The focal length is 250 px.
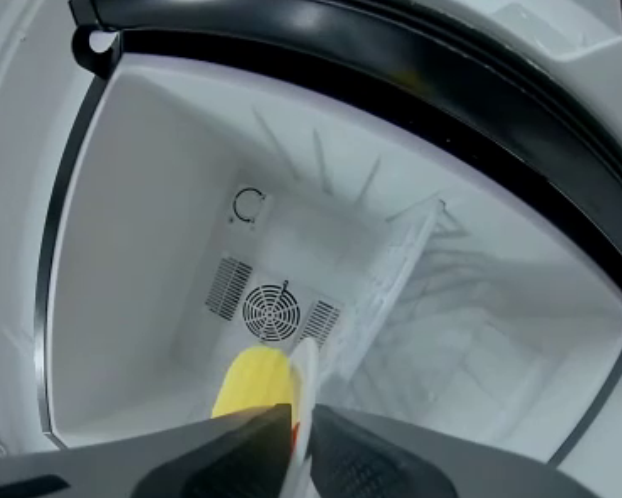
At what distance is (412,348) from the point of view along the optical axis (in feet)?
1.07

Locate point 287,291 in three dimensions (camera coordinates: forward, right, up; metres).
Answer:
(0.337, -0.032, -0.057)

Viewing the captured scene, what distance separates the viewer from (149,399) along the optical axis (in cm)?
27.9

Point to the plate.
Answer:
[304,412]

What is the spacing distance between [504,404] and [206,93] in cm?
35.4

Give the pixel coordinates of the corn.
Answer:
(258,382)

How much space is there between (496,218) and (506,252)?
0.06m

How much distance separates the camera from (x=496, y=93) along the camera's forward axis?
84 millimetres

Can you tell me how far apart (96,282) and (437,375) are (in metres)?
0.42

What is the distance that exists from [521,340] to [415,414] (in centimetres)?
18.5

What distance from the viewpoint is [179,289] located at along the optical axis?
0.33 m

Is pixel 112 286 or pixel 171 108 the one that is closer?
pixel 171 108

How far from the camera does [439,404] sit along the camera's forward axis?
0.27 metres

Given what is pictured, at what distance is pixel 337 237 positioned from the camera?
13.19 inches

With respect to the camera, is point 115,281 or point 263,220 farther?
point 263,220

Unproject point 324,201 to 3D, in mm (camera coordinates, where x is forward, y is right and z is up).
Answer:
(326, 17, 61)

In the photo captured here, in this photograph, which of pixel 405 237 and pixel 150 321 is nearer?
pixel 405 237

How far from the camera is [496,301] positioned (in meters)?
0.27

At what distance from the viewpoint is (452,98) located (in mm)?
93
